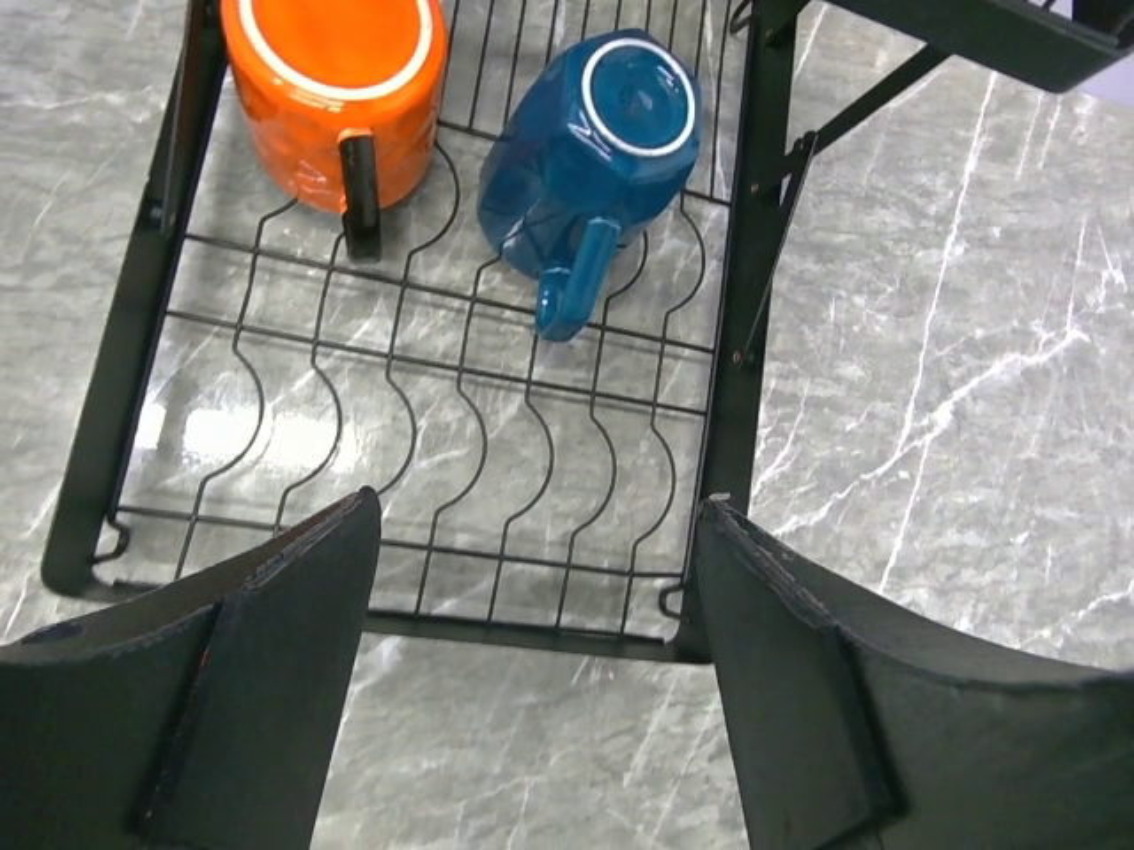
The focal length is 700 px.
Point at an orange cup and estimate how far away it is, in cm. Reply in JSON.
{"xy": [337, 89], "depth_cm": 25.7}
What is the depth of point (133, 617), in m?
0.081
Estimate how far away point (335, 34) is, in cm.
25.9
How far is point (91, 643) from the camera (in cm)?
7.0
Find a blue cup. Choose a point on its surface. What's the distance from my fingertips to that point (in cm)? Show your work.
Where the fingertips would meet: at (536, 512), depth ≈ 14.9 cm
Blue cup: at (594, 151), depth ≈ 25.9 cm
Ahead = object depth - fingertip depth = 25.9 - 14.9 = 11.0 cm
Right of the fingertips ≈ 1.7 cm
Down from the fingertips ≈ -12.2 cm
Distance = √(ahead² + right² + down²) = √(11.0² + 1.7² + (-12.2)²) = 16.5 cm
